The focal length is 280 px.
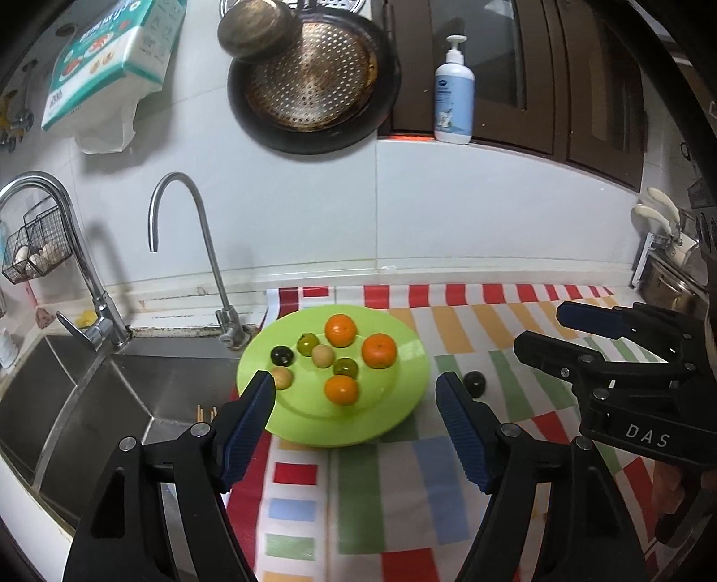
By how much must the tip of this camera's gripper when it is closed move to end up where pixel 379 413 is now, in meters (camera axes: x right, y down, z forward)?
(0.024, 0.072, 0.122)

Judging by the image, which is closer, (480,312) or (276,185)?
(276,185)

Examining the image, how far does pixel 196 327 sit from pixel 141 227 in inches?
8.38

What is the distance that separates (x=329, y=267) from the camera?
435 mm

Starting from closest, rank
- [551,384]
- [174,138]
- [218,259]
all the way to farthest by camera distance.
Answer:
[551,384], [174,138], [218,259]

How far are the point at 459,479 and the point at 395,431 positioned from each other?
0.081 metres

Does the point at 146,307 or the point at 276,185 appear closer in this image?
the point at 276,185

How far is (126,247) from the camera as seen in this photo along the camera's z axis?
0.380 metres

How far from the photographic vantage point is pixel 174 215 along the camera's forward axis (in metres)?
0.362

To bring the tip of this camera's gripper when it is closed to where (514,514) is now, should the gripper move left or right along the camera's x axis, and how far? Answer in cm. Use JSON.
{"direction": "right", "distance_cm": 3.7}

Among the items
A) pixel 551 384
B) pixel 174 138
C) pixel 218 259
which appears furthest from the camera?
pixel 218 259

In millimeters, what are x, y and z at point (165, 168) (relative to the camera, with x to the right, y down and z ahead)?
(-296, -213, 316)

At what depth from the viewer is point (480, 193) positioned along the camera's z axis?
373 millimetres

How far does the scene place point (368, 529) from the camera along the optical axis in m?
0.165

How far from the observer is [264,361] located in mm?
315

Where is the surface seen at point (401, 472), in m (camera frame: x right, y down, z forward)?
(0.041, 0.150, 0.209)

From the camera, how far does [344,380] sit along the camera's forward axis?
0.875 ft

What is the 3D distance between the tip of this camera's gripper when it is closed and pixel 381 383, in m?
0.175

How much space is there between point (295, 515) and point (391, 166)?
0.420 m

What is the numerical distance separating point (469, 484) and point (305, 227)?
0.386m

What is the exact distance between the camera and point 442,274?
1.425 feet

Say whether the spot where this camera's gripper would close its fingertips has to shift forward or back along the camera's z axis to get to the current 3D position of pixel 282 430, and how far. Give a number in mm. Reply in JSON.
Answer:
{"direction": "forward", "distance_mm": 101}

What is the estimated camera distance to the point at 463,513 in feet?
0.552

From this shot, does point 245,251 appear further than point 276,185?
Yes

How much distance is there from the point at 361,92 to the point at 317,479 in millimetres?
410

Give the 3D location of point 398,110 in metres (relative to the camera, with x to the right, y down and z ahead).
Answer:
(0.068, -0.308, 0.357)

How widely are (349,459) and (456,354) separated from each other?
190mm
